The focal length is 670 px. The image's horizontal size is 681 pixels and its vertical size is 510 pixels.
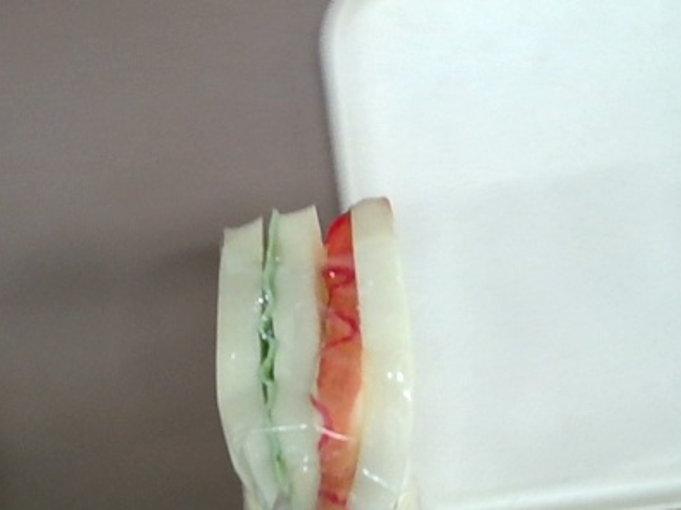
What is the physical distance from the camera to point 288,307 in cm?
14.8

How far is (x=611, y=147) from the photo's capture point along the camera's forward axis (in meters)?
0.296

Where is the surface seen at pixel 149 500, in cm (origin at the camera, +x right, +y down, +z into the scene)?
(-9.6, 12.4, 34.0)

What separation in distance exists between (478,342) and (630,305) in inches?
2.96

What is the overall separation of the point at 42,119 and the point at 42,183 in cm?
2.8

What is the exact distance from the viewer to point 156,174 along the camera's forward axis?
31.0 cm

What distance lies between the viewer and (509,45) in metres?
0.291

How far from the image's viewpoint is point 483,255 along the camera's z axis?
1.007 ft

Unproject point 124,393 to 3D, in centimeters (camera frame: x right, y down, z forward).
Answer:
(-10.3, 6.7, 33.0)

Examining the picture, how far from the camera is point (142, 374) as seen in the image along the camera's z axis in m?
0.327

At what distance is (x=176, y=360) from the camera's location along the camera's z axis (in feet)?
1.067

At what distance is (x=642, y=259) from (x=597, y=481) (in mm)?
117

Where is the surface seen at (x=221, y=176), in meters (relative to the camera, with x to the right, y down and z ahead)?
(-0.052, -0.035, 0.308)

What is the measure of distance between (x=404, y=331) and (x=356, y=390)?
16mm

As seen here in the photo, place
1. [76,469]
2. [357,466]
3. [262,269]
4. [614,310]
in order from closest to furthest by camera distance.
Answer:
[357,466] → [262,269] → [614,310] → [76,469]

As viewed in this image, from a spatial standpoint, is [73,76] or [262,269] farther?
[73,76]

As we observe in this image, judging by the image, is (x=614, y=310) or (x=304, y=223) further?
(x=614, y=310)

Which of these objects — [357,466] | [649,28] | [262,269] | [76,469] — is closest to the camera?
[357,466]

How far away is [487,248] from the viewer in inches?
12.07

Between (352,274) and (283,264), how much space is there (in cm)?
1.6

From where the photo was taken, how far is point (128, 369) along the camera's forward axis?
327mm

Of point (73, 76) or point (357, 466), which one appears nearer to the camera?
point (357, 466)

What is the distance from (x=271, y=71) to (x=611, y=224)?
0.168 metres
